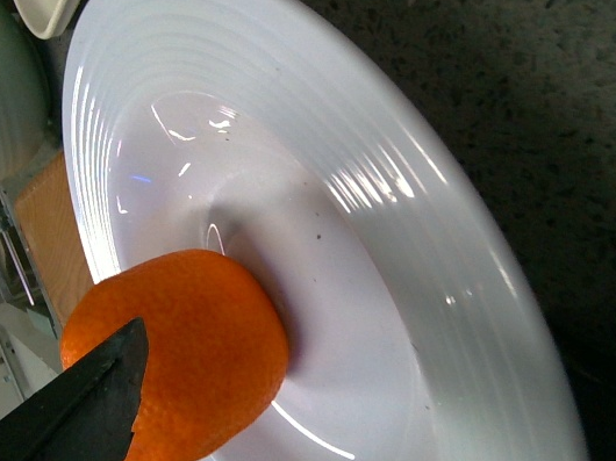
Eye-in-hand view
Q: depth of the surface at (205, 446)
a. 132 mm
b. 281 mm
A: a
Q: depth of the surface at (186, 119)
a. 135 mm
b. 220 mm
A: a
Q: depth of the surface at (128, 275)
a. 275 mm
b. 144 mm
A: b
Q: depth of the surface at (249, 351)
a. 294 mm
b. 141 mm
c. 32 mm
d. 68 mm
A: b
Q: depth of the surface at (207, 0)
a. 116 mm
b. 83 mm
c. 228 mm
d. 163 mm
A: b
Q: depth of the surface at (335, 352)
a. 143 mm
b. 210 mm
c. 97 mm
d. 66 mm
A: a
